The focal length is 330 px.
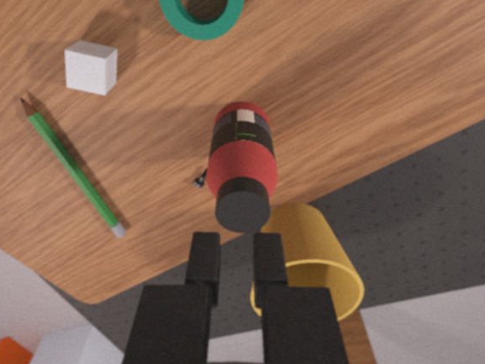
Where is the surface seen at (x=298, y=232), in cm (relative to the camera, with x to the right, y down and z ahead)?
(4.5, 4.0, 26.8)

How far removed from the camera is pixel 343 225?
0.325 metres

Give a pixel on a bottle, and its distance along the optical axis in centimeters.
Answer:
[242,167], 18.6 centimeters

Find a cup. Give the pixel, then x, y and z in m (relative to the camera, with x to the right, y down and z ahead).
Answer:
[314,246], at (0.054, 0.048, 0.252)

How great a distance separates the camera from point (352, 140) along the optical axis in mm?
269

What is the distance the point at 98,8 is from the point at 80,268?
0.882 feet

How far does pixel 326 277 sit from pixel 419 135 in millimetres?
145

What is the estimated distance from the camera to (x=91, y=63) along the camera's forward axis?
8.05 inches

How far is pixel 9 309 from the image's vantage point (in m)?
1.657

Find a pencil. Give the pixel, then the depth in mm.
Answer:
(72,167), 272 mm

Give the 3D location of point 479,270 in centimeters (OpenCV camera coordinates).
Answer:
(25.2, 9.4, 36.6)

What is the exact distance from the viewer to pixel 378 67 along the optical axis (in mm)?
233

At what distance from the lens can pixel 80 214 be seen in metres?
0.314

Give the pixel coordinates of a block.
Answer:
[90, 67]

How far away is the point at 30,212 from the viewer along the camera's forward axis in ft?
1.022

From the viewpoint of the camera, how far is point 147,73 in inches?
9.21

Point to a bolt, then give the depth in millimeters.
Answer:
(200, 179), 283 millimeters
